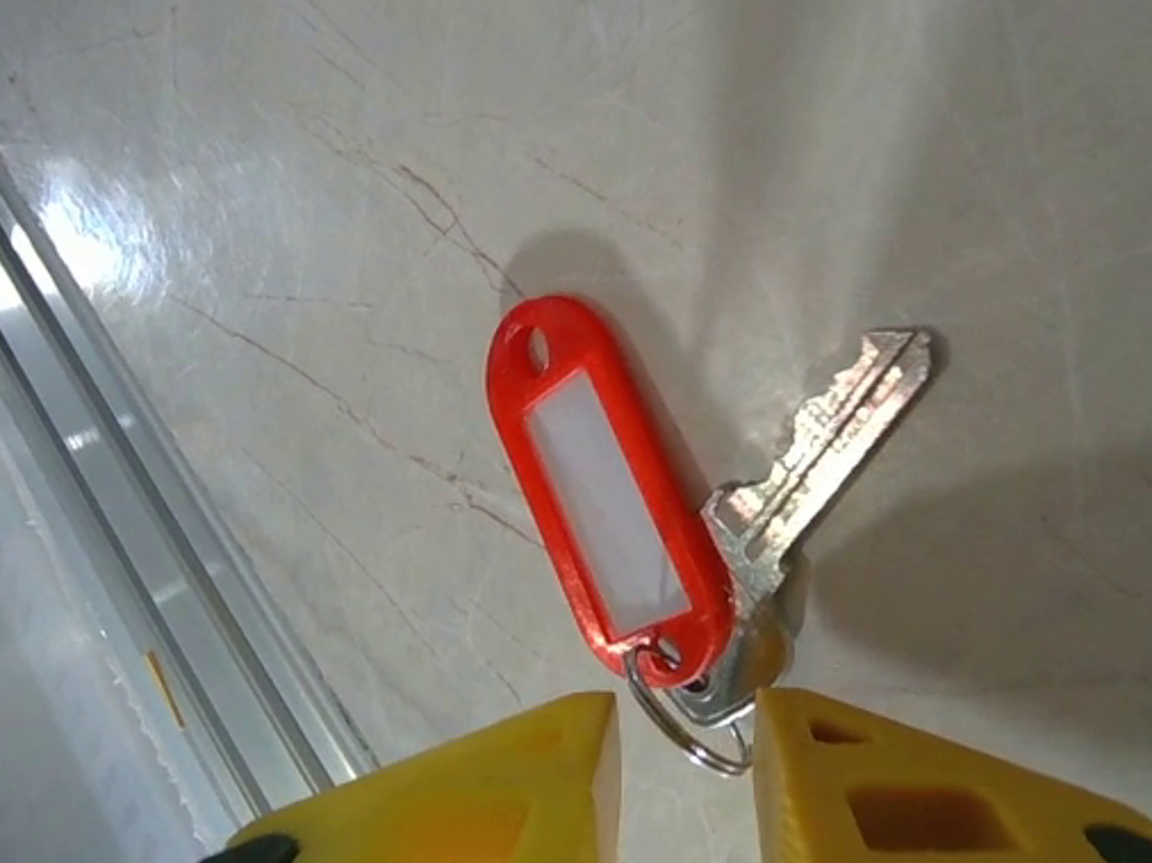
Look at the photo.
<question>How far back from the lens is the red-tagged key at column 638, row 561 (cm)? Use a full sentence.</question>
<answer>The red-tagged key at column 638, row 561 has a depth from the camera of 10.4 cm.</answer>
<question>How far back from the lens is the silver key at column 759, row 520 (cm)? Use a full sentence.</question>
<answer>The silver key at column 759, row 520 has a depth from the camera of 9.6 cm.</answer>
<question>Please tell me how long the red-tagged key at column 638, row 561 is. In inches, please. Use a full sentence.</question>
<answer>A ruler laid along the red-tagged key at column 638, row 561 would read about 1.9 in.</answer>
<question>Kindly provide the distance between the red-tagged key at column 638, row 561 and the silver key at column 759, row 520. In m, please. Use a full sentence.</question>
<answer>distance from the red-tagged key at column 638, row 561 to the silver key at column 759, row 520 is roughly 0.017 m</answer>
